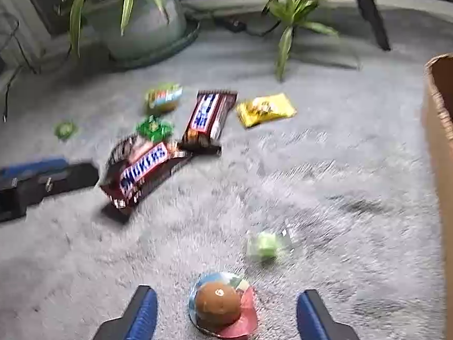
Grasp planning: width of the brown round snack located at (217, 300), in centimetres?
2.7 cm

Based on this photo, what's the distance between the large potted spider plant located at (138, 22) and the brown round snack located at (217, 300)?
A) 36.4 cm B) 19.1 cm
A

